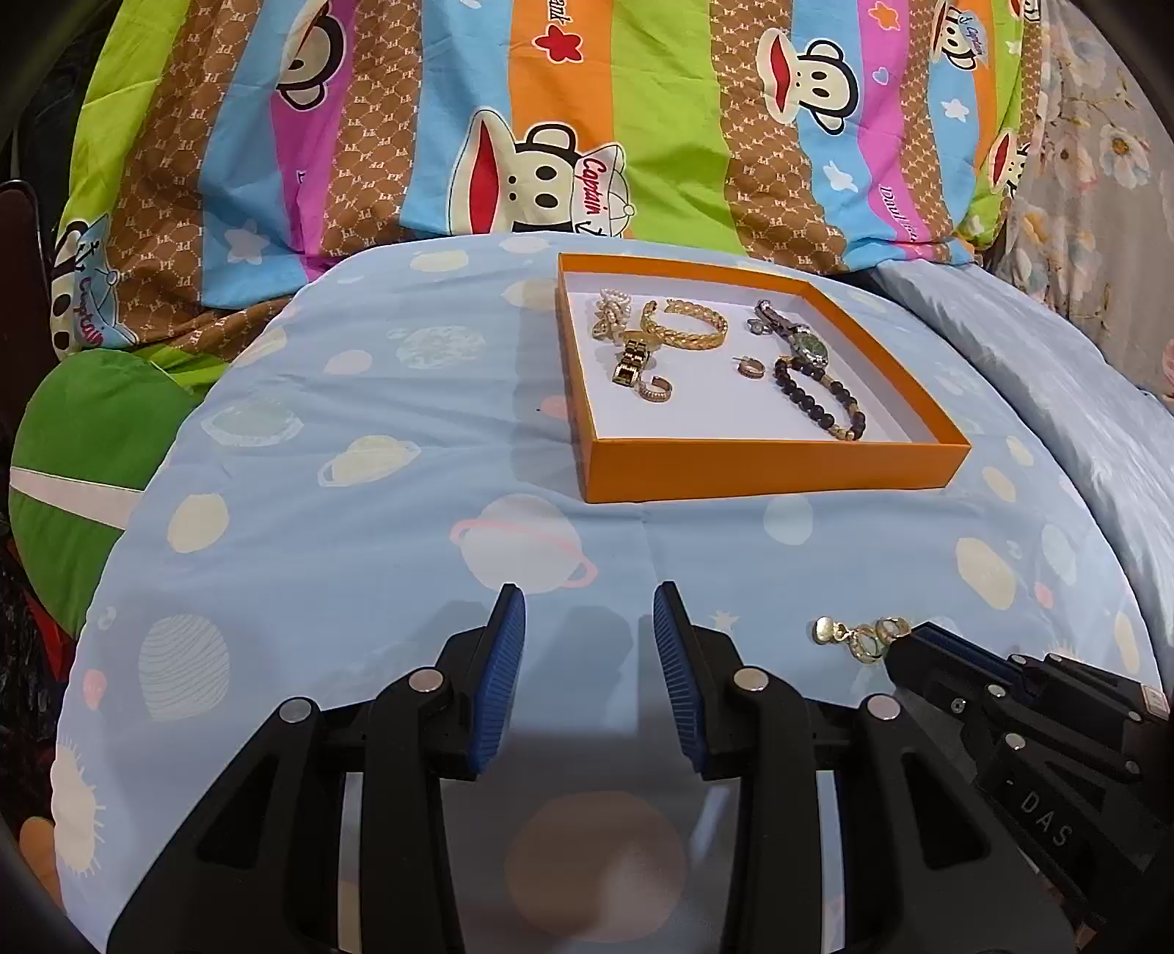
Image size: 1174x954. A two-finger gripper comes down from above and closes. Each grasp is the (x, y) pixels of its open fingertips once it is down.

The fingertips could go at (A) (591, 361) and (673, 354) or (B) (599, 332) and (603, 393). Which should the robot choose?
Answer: A

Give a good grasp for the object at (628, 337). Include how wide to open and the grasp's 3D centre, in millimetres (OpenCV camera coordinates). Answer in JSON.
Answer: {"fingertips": [[586, 355], [686, 362]], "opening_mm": 57, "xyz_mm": [28, -65, 241]}

